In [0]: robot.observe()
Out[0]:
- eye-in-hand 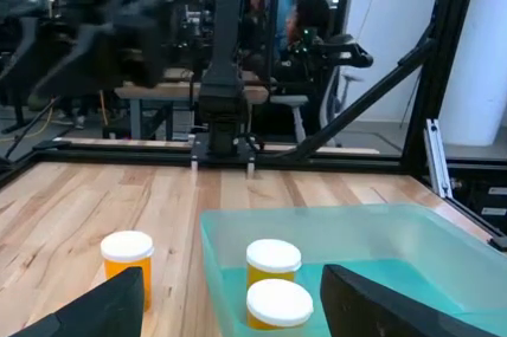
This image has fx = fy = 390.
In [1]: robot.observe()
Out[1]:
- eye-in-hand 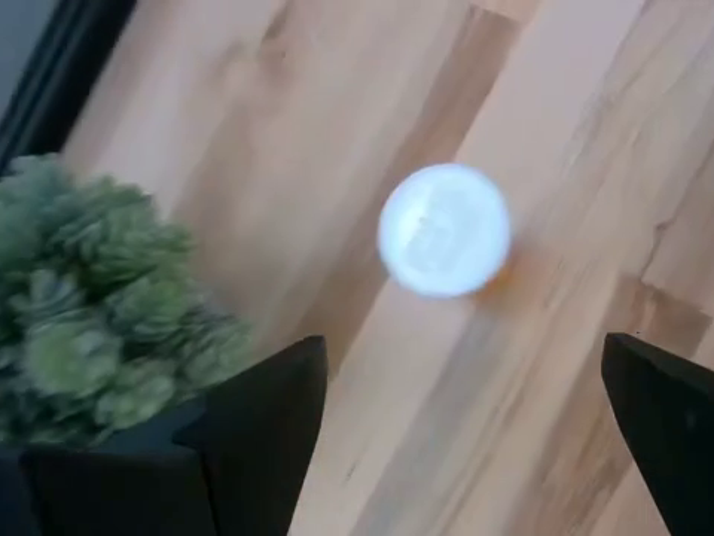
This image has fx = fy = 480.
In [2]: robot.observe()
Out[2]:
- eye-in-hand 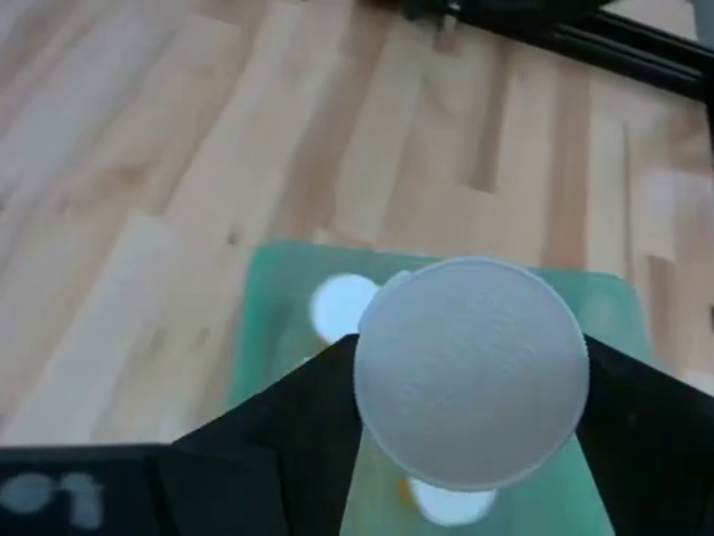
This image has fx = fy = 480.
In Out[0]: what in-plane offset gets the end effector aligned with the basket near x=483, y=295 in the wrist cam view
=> Right: 0.25m; down: 0.13m
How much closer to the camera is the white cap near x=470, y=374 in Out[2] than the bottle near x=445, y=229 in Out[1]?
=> 0.08m
